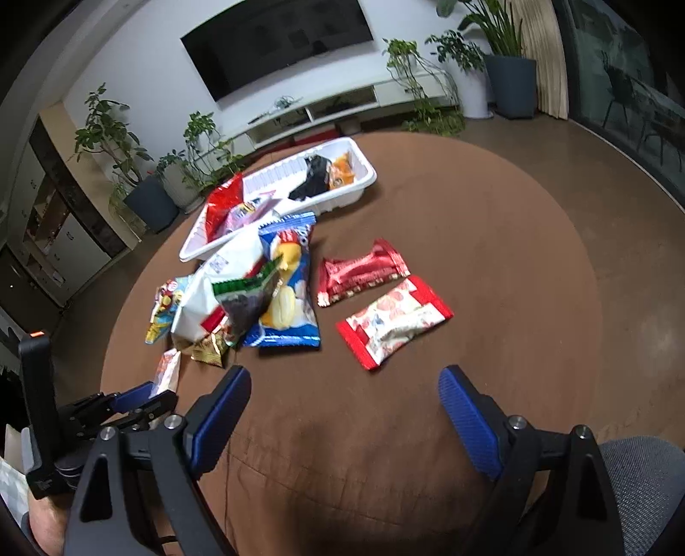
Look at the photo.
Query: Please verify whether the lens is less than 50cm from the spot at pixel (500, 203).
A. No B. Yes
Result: B
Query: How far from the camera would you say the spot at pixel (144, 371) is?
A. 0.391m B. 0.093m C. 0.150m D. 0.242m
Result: D
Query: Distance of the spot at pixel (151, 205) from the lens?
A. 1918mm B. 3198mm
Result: A
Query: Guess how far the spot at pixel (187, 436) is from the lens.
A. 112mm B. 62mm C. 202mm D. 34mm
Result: B
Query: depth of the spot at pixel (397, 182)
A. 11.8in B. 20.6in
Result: A
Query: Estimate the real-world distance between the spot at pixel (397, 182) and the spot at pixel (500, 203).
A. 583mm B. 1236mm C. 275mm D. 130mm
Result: D
